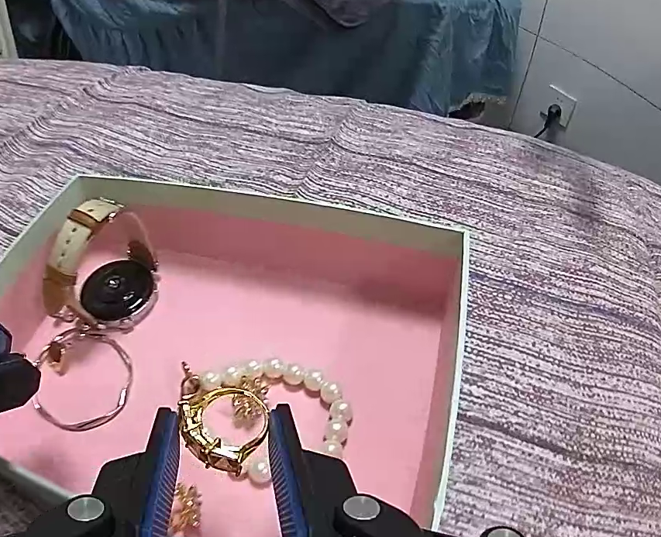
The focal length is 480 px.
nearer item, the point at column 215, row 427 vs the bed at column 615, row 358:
the point at column 215, row 427
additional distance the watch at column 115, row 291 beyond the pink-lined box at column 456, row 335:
56 mm
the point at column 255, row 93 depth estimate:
400 mm
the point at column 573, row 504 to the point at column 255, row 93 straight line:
383 mm
